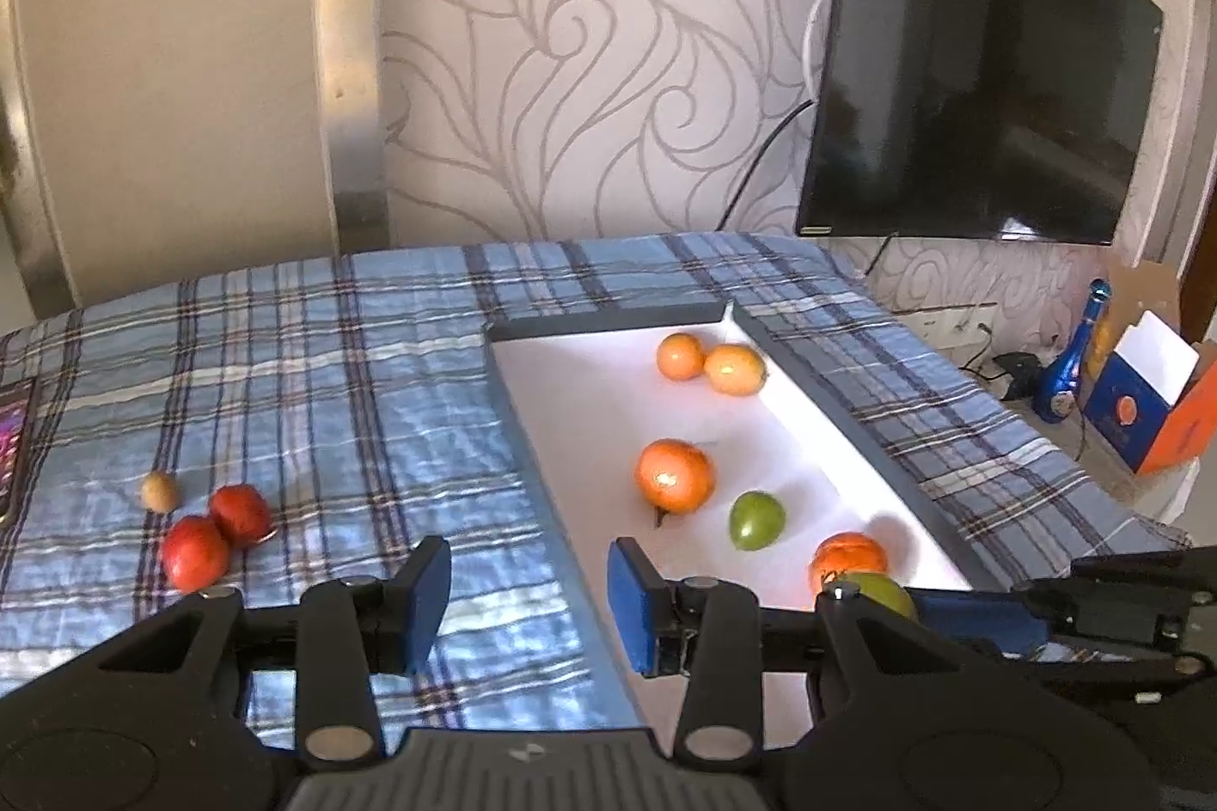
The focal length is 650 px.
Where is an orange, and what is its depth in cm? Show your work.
Position in the image: (735, 369)
Endpoints: (732, 395), (737, 344)
Size in the image = √((737 - 732)² + (395 - 344)²) = 51 px
Physical size ≈ 3.2 cm
Depth = focal length · physical size / size in the image = 650 · 3.2 / 51 = 40.8 cm
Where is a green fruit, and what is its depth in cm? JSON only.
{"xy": [758, 516], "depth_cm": 27.7}
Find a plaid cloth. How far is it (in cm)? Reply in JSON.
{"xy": [328, 385], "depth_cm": 39.7}
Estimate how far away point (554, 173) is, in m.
0.66
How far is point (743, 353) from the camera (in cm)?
38.2
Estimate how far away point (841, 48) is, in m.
0.55
